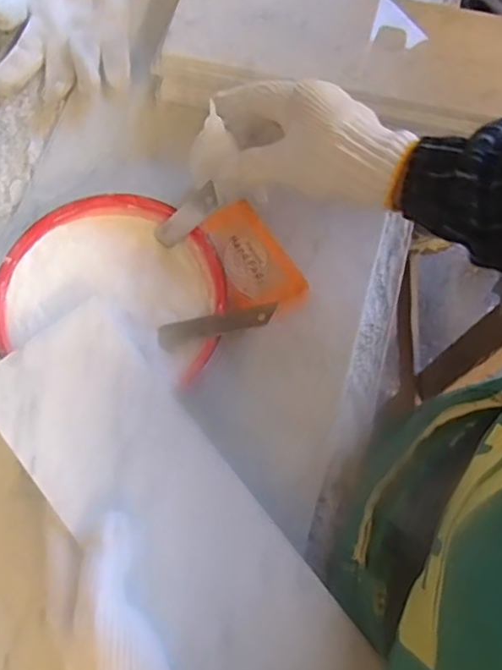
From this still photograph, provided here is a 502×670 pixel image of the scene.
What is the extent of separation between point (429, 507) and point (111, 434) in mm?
199

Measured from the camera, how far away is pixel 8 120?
0.534 metres

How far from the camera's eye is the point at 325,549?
42.6cm

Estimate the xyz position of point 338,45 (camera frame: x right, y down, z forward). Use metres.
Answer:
(0.071, -0.237, 0.491)

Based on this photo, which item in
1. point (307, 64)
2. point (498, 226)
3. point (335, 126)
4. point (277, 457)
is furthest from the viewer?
point (307, 64)

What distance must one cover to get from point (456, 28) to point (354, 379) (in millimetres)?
300

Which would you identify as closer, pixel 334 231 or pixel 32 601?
pixel 32 601

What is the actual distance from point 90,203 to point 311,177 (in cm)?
16.9

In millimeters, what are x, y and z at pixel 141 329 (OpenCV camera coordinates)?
(-81, -4, 434)

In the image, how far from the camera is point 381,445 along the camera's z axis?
0.452 metres

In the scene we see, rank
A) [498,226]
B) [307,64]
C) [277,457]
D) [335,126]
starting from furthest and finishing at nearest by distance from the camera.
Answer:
[307,64] > [277,457] > [335,126] > [498,226]

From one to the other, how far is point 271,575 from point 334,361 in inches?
6.57

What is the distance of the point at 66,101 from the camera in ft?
1.728

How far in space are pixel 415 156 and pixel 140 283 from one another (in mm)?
209

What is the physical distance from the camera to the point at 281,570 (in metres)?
0.372

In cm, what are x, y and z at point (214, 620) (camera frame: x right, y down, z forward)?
(-2.3, 17.5, 36.2)

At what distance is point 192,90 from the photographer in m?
0.510

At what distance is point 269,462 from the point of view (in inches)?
17.48

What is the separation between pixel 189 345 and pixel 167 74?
0.798ft

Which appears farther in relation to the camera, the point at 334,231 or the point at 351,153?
the point at 334,231

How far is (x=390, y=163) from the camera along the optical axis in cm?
38.7

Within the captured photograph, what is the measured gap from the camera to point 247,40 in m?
0.497

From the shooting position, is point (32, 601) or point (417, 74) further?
point (417, 74)
